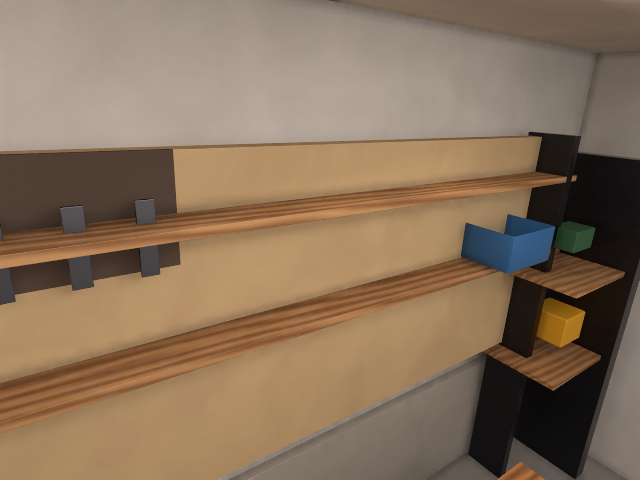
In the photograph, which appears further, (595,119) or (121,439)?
(595,119)

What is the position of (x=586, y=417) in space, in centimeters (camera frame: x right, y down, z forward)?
(170.1, 113.3, 275.8)

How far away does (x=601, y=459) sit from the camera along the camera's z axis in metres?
3.017

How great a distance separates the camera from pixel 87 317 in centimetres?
120.9

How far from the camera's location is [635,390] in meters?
2.775

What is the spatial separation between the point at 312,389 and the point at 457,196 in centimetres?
100.0

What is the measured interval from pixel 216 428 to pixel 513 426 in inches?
80.32

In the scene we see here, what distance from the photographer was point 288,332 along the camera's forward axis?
4.688 feet

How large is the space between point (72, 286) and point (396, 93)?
4.615 feet

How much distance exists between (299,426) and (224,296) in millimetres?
758

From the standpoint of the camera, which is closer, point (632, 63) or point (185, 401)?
point (185, 401)

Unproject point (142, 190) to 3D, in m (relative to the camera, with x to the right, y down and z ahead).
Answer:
(-0.492, -0.137, 1.198)

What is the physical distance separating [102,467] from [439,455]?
2.210m

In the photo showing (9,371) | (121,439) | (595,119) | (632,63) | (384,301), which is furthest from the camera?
(595,119)

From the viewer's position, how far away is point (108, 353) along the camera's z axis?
4.176 feet

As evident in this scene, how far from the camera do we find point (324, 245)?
1.636m

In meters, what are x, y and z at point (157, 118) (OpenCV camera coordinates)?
(-0.492, -0.368, 1.309)

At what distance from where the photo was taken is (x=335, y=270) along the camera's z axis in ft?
5.594

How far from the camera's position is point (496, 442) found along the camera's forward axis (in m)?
2.836

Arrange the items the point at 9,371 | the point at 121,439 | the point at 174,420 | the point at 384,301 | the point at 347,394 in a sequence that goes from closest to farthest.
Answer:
the point at 9,371 < the point at 121,439 < the point at 174,420 < the point at 384,301 < the point at 347,394

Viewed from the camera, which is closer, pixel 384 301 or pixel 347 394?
pixel 384 301

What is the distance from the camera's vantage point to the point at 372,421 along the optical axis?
2.308 meters

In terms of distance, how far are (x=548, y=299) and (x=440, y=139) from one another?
4.650 feet
